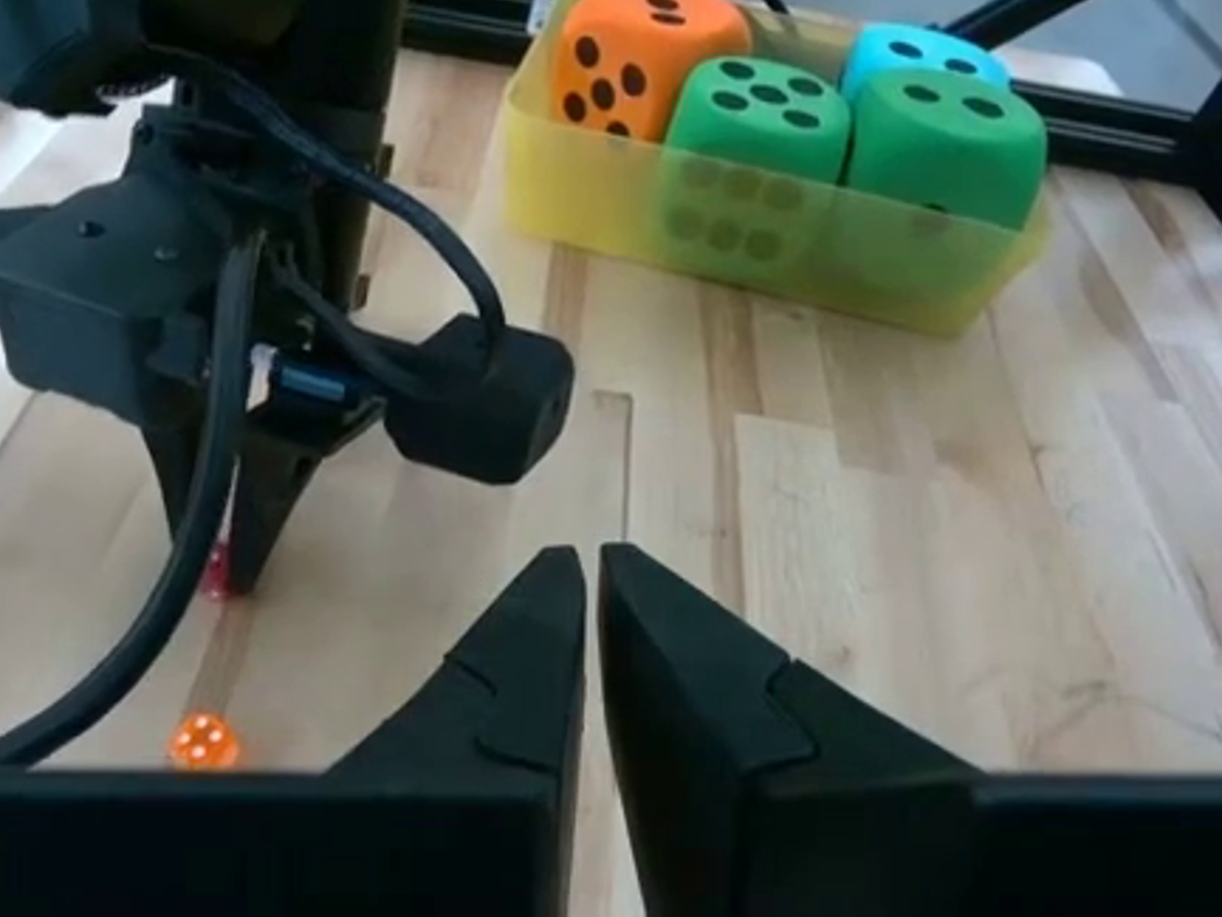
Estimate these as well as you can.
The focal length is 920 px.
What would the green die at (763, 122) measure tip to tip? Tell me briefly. Estimated 10.5 cm.
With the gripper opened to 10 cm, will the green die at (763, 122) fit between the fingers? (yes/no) Yes
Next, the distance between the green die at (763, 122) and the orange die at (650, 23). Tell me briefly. 9.7 cm or so.
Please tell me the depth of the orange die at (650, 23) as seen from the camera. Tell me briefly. Roughly 45.8 cm.
